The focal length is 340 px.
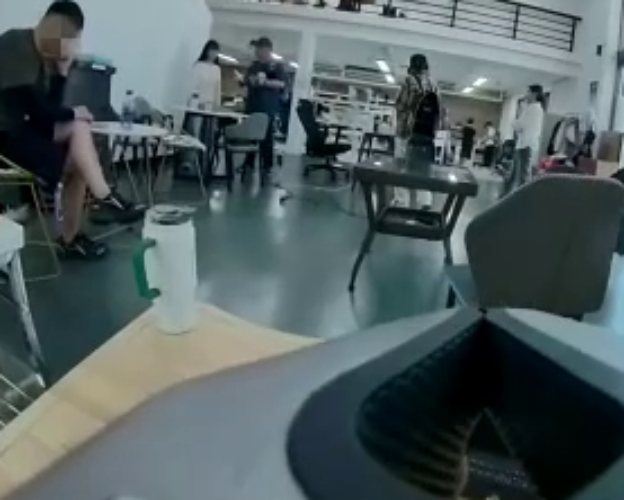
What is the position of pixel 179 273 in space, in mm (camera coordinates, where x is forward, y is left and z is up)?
(698, 246, -49)

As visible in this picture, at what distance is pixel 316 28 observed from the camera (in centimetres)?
538.6

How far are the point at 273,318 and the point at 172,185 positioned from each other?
2.291 metres

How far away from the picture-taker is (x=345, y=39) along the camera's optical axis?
539.3cm

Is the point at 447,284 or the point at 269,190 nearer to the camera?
the point at 447,284

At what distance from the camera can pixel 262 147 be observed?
12.976ft

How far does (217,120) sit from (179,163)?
2.000 ft

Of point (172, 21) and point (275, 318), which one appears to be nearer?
point (275, 318)

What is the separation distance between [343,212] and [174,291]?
2.588 m

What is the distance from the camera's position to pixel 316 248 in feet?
7.884

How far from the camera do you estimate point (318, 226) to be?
9.288 ft

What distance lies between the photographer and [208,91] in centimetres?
365.0

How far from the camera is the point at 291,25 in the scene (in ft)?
18.097

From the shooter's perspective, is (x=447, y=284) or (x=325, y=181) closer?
(x=447, y=284)

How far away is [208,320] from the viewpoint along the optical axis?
2.609 feet

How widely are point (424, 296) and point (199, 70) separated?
3.413 meters

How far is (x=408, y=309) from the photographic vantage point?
170.0 cm

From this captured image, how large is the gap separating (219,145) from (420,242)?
7.287 ft

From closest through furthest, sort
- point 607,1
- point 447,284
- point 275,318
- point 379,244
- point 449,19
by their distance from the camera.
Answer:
point 275,318 → point 447,284 → point 379,244 → point 607,1 → point 449,19

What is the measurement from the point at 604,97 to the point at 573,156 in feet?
3.686

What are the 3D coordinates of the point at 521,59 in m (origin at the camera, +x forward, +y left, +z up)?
(4.416, -3.406, 3.220)

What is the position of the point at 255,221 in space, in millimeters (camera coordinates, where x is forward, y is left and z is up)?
(2828, 432, 207)

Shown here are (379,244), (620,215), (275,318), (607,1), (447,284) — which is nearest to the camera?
(620,215)
